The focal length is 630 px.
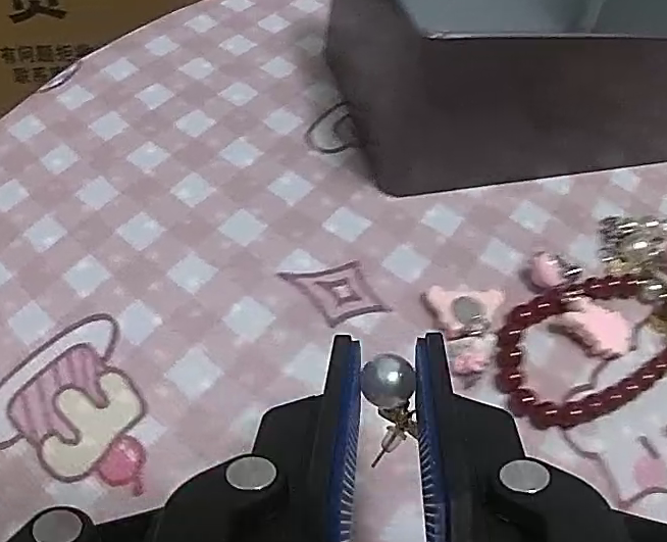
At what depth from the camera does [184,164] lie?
222mm

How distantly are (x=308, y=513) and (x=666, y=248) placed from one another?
7.46 inches

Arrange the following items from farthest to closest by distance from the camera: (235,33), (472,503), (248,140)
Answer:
(235,33), (248,140), (472,503)

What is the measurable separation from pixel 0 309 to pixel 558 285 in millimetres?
180

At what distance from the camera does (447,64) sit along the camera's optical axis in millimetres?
178

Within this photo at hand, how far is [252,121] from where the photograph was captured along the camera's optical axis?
0.239 m

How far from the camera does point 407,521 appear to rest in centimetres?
15.8

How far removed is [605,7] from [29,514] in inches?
12.62

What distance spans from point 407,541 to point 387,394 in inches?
2.25

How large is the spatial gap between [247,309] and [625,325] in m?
0.126

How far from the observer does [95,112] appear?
9.16 inches

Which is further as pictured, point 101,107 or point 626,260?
point 101,107

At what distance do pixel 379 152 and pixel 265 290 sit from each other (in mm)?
61

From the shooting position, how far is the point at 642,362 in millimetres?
192

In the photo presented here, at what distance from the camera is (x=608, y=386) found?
0.186 metres

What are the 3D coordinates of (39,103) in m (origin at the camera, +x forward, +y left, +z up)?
(0.233, 0.123, 0.065)

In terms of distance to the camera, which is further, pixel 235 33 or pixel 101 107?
pixel 235 33

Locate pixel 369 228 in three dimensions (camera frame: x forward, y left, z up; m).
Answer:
(0.214, -0.012, 0.015)

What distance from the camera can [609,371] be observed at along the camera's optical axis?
0.189 meters

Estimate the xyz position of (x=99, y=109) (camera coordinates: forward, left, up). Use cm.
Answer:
(23.5, 9.5, 6.2)

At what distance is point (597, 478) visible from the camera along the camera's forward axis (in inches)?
6.57

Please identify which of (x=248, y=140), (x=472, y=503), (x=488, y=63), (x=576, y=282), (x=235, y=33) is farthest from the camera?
(x=235, y=33)

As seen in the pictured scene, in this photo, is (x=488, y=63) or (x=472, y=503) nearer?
(x=472, y=503)
